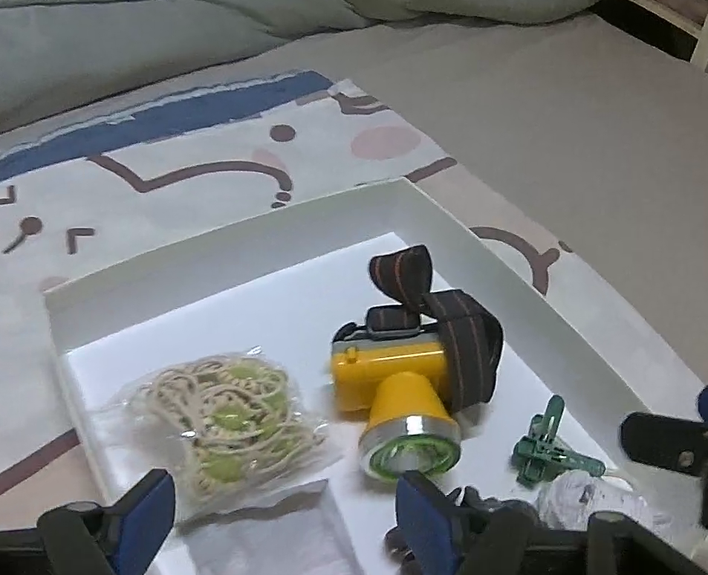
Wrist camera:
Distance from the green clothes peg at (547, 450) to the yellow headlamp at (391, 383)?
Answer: 0.100 m
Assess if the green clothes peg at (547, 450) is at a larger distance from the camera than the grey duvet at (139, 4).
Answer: No
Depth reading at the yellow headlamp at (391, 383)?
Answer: 0.283 m
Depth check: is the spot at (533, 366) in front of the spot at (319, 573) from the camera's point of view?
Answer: No
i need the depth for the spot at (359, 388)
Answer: 0.290 m
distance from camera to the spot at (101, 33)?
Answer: 0.548 m
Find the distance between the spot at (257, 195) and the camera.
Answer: 0.454 m
